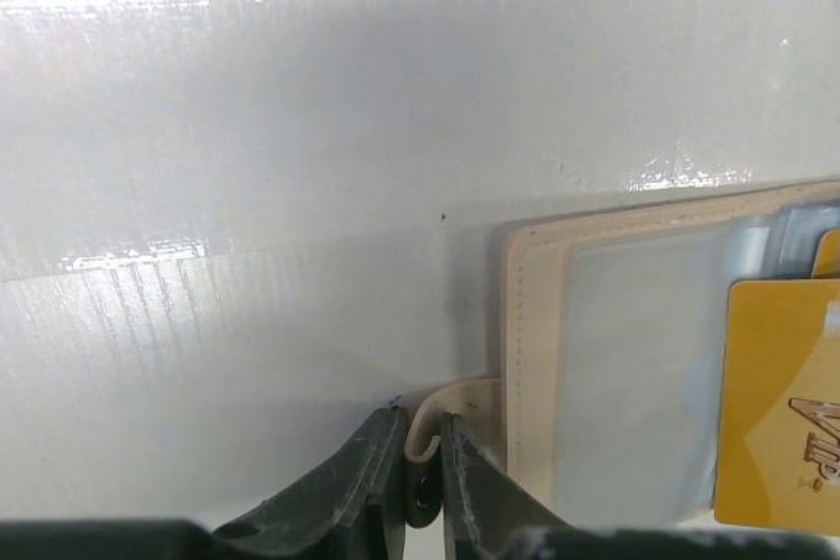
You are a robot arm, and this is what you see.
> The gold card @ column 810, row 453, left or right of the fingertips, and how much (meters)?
0.11 m right
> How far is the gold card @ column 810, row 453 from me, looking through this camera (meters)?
roughly 0.16 m
